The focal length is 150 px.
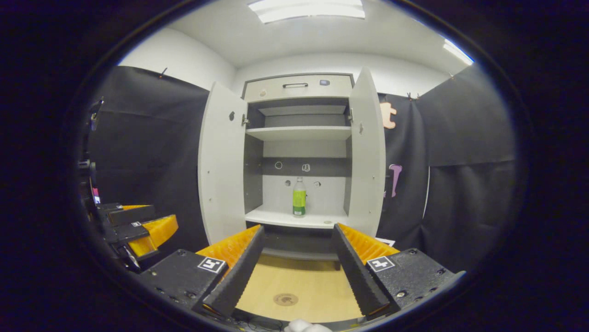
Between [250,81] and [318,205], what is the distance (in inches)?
33.94

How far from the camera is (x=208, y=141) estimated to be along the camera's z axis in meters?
0.37

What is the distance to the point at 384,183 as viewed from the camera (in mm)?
286

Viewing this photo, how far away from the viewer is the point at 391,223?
973mm

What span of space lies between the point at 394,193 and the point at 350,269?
1.18m

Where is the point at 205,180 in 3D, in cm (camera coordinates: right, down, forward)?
(-25.6, 3.6, 36.8)

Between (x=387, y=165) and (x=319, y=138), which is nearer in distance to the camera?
(x=319, y=138)

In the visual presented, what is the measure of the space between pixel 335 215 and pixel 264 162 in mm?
538

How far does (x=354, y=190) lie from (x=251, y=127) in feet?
1.84

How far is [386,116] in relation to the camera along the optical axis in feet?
3.28

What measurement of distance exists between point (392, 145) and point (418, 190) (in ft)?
1.63

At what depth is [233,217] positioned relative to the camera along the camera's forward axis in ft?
1.70

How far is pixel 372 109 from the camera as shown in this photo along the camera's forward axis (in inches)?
12.18

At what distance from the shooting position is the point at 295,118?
85.8 centimetres

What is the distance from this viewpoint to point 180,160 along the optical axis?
0.72 m

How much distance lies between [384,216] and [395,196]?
0.20 metres

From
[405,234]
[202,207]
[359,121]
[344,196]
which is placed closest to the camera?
[202,207]

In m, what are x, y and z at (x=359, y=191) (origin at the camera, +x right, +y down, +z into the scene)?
(0.213, 0.081, 0.454)

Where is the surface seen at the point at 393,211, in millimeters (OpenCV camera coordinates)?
(807, 391, 975)

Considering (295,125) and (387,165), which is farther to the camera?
(387,165)

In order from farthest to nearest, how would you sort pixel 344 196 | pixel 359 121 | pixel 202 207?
1. pixel 344 196
2. pixel 359 121
3. pixel 202 207

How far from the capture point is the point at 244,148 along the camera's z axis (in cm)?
61.8

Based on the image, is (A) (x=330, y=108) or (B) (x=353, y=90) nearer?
(B) (x=353, y=90)
